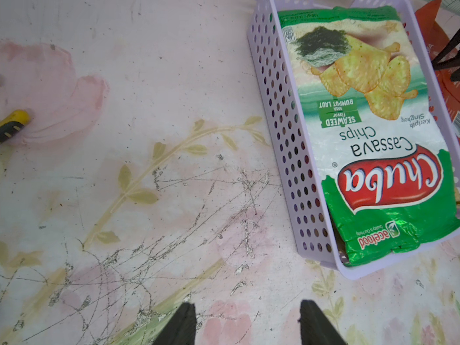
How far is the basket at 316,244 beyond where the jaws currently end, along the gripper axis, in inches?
Roughly 5.1in ahead of the tips.
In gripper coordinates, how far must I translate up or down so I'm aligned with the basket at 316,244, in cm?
In the gripper's own frame, the vertical correction needed to align with the basket at 316,244 is 7.2cm down.
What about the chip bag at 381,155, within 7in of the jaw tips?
No
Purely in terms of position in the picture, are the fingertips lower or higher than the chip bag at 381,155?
The fingertips are lower in the picture.
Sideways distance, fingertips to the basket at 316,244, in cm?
7.5cm right to line up with the basket at 316,244.
